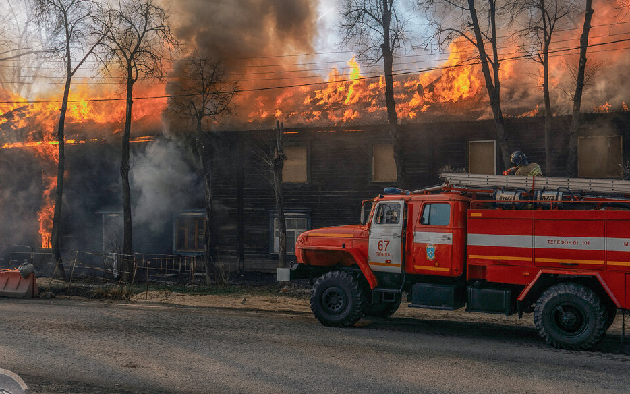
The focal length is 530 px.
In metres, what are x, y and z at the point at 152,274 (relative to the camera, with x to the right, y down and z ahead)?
(-7.35, 3.49, 23.91)

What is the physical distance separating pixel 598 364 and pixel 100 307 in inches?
424

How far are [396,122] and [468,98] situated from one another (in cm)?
552

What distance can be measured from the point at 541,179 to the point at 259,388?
6.15 meters

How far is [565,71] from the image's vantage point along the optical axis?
2062 cm

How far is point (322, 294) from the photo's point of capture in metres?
10.6

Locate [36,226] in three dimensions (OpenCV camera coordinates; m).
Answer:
(-15.23, 1.61, 29.13)

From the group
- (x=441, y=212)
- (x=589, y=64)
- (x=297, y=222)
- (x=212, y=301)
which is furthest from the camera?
(x=297, y=222)

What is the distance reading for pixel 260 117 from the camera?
985 inches

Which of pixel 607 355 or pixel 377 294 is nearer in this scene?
pixel 607 355

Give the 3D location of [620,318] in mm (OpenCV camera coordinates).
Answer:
(6979, 2777, 11942)

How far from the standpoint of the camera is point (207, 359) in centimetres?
761

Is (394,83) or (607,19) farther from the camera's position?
(394,83)

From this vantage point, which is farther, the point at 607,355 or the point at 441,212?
the point at 441,212

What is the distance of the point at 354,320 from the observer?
1020cm

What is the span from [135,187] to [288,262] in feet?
29.7

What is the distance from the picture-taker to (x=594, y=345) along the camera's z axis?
8.38m

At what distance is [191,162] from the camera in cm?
2508

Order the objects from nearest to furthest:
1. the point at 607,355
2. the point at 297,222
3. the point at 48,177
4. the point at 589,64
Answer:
1. the point at 607,355
2. the point at 589,64
3. the point at 297,222
4. the point at 48,177

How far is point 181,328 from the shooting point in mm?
9907

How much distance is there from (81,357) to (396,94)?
1981 cm

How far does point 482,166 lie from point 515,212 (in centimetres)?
1270

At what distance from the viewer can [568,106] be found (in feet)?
64.0
